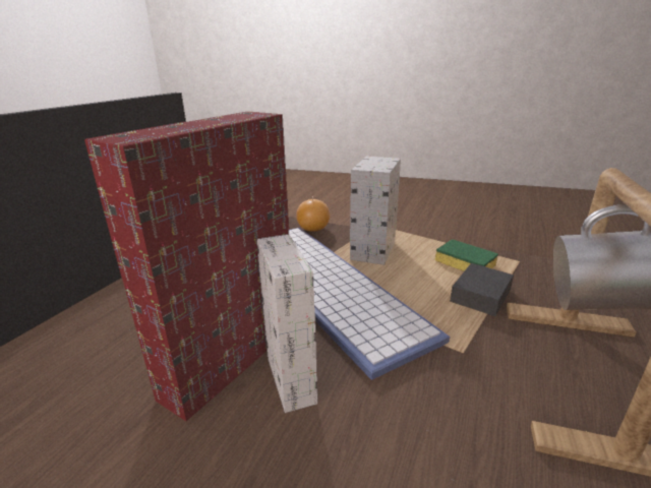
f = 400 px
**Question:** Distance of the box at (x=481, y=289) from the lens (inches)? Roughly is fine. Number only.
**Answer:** 24

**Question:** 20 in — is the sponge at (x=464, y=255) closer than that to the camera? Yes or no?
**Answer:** No.

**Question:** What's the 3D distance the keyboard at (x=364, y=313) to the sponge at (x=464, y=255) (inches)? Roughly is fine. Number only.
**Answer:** 10

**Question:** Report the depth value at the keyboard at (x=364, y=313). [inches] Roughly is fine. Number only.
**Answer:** 23

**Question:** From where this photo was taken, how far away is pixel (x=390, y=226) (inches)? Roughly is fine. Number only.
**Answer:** 29

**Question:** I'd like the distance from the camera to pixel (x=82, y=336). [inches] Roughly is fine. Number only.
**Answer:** 22

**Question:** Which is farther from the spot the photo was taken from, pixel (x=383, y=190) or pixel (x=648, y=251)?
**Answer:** pixel (x=383, y=190)

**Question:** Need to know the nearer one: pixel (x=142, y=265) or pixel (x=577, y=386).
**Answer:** pixel (x=142, y=265)

